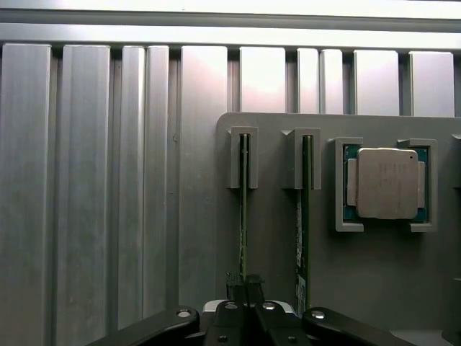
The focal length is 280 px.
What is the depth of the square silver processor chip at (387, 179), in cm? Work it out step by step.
Physical size ≈ 4.2 cm
Opposite edges: (387, 148), (387, 218)
Apparent size = 218 - 148 = 70 px
Depth = focal length * physical size / apparent size = 280 * 4.2 / 70 = 16.8 cm
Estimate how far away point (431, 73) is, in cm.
19.7
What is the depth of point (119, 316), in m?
0.184
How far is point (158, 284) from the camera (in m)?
0.185
